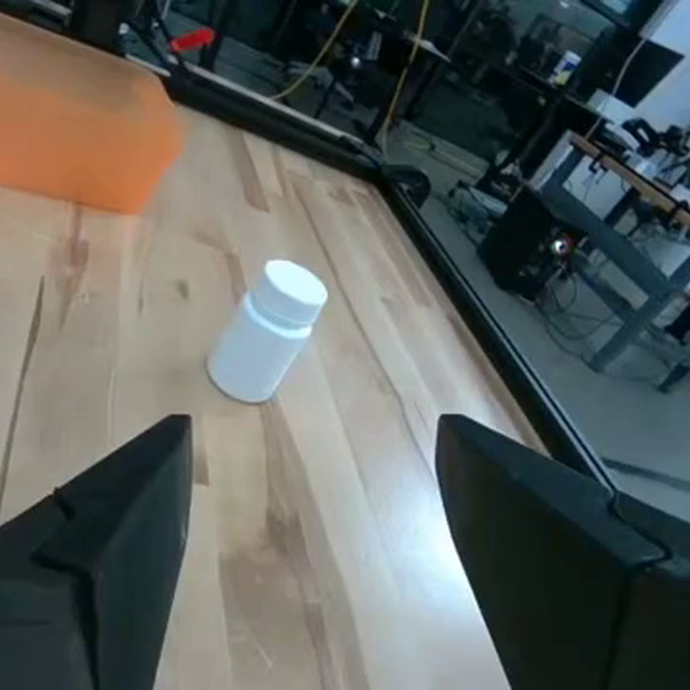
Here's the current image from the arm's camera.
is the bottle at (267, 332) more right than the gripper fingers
no
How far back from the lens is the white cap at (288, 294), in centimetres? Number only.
30.0
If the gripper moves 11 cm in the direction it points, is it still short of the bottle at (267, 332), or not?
yes
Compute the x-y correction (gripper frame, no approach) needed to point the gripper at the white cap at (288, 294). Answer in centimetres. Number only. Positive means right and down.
-0.2, 2.9
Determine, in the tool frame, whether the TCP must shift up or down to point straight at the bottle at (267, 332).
down
